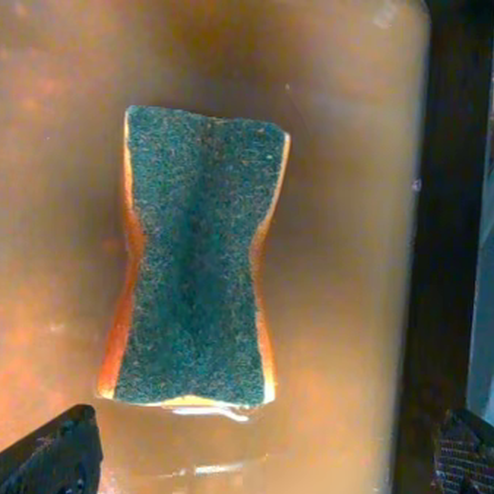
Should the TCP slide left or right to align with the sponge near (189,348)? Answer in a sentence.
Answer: The answer is left.
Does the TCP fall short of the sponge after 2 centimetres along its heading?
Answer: yep
